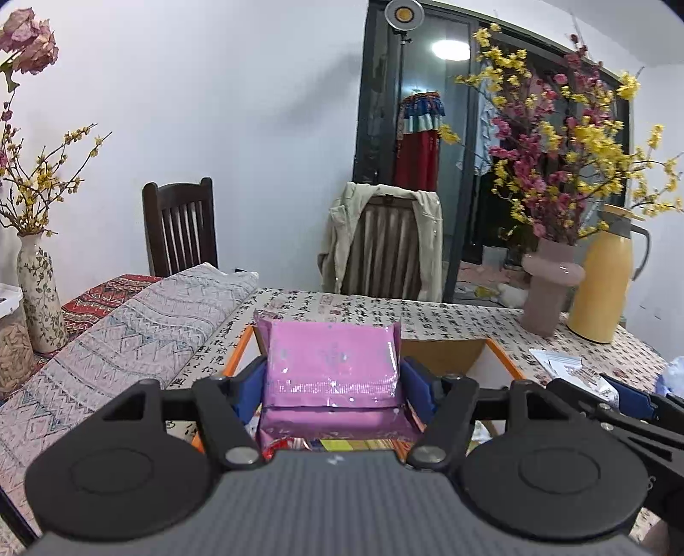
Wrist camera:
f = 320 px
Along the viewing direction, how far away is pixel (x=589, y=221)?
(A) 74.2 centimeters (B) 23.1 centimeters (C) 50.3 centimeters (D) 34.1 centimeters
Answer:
C
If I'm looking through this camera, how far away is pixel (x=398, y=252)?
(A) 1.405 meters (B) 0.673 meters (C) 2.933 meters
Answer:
A
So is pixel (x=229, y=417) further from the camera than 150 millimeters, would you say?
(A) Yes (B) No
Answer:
B
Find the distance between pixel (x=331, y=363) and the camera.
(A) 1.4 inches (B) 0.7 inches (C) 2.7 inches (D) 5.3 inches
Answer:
D
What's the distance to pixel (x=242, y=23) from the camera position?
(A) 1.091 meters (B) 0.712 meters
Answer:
A
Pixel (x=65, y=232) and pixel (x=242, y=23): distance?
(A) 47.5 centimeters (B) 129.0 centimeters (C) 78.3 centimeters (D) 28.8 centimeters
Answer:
B
